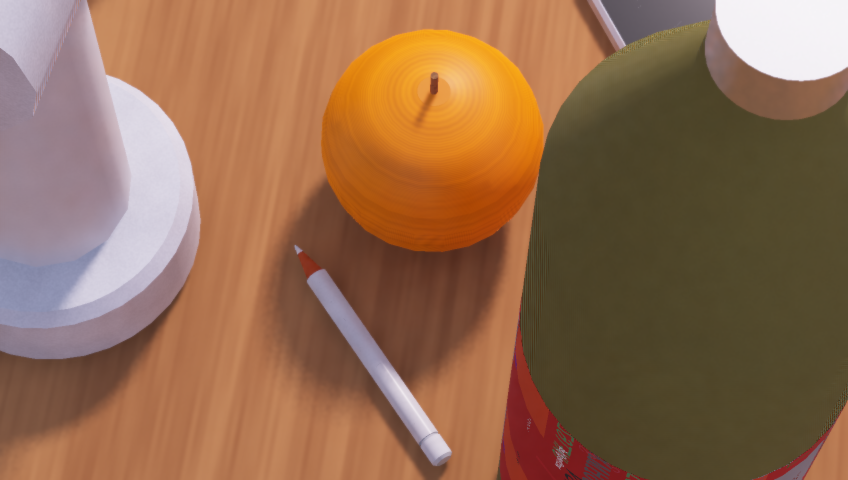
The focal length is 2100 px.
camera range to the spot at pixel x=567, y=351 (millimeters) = 490
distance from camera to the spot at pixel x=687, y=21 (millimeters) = 749
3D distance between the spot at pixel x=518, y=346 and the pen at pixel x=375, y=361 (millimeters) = 152
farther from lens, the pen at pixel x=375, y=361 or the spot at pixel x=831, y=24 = pen at pixel x=375, y=361
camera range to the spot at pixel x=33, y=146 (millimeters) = 605
